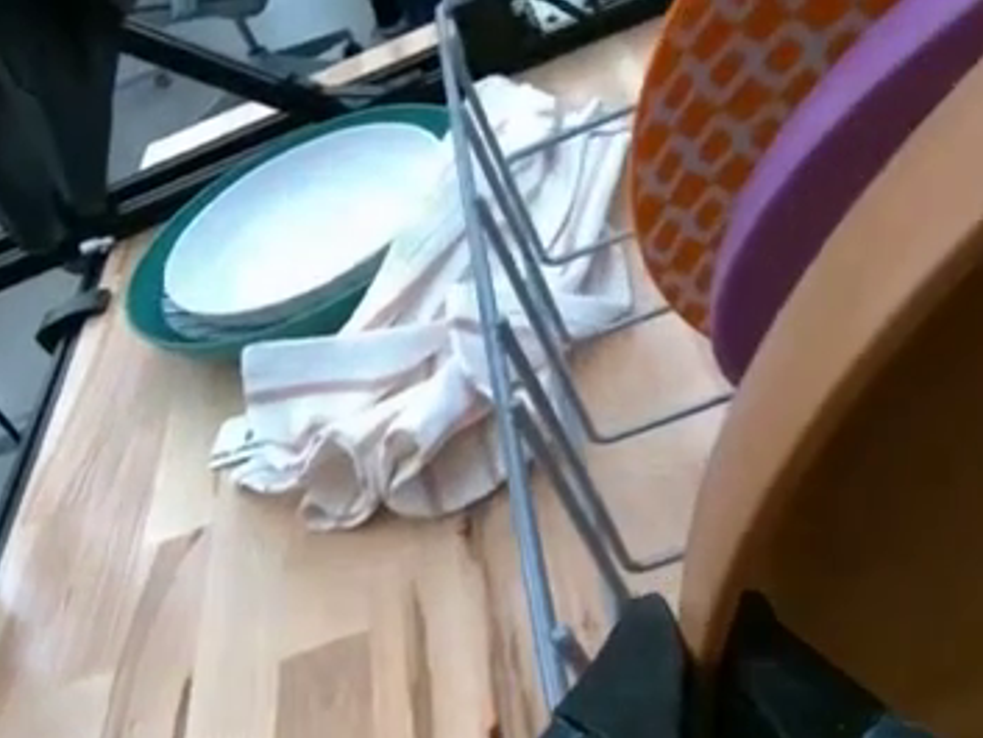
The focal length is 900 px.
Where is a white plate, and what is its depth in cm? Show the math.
Pixel: (310, 215)
Opposite edges: (174, 300), (433, 137)
Apparent size = √((433 - 174)² + (300 - 137)²) = 306 px
Real size ≈ 19.4 cm
Distance = focal length · real size / apparent size = 900 · 19.4 / 306 = 57.1 cm
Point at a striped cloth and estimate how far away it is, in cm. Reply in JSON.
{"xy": [366, 438], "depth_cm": 38.9}
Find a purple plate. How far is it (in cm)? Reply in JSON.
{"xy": [911, 57], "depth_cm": 16.3}
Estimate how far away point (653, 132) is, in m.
0.231
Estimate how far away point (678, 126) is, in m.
0.233
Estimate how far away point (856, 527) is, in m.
0.114
